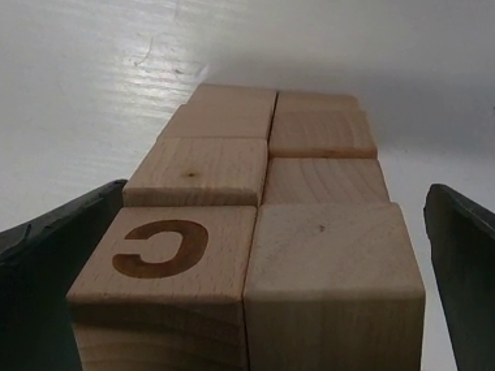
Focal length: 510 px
Find the left/right offset of the wood block tower located at 249,285 relative to the tips of the gripper. In cm, please. Answer in JSON. Positive means right. Answer: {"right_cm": -0.2}
